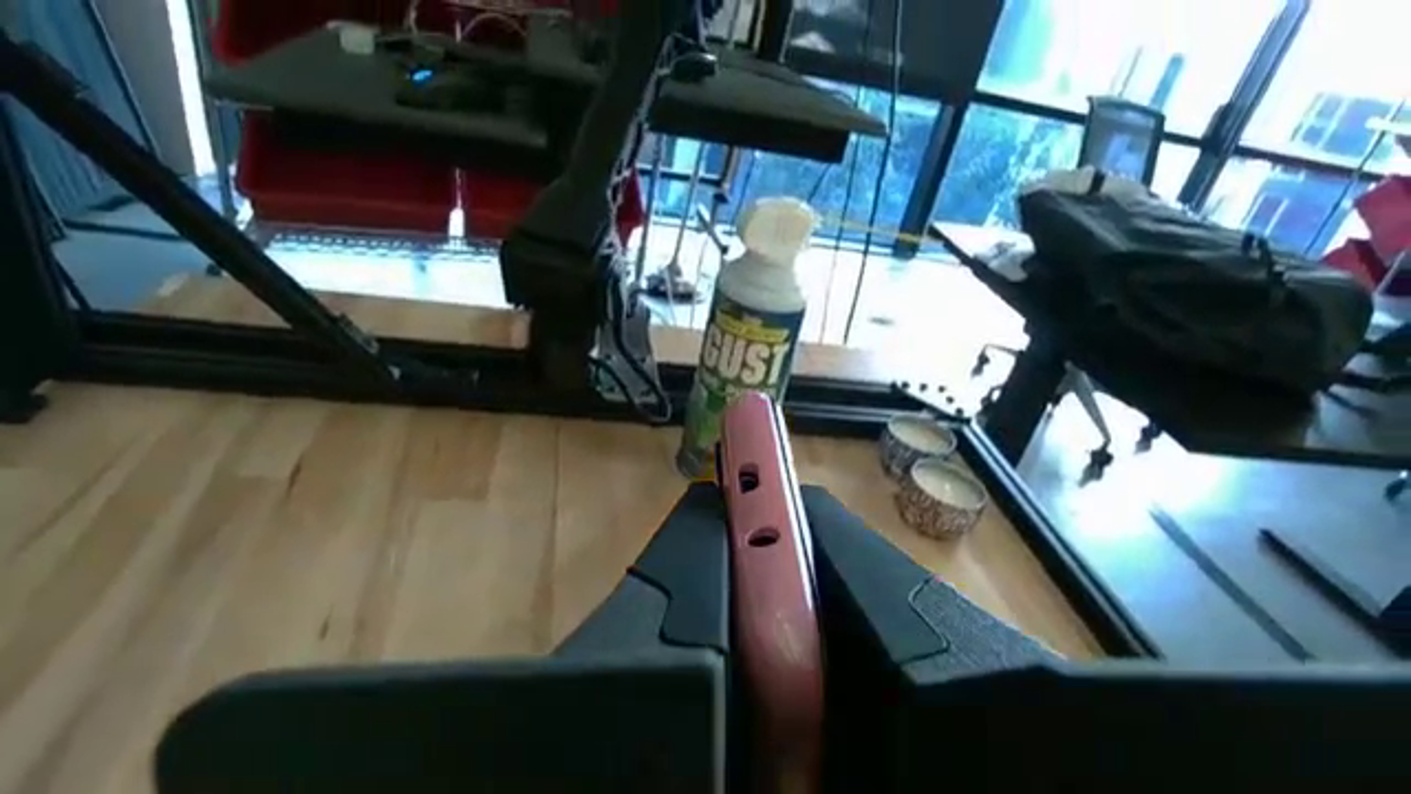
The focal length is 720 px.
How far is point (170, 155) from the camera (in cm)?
257.7
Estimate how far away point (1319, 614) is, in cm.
189.1
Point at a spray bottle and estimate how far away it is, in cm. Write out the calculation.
Position in the image: (757, 305)
Opposite edges: (707, 329), (795, 351)
Apparent size = √((795 - 707)² + (351 - 329)²) = 91 px
Physical size ≈ 6.2 cm
Depth = focal length × physical size / apparent size = 720 × 6.2 / 91 = 49.1 cm
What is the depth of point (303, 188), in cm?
188.5
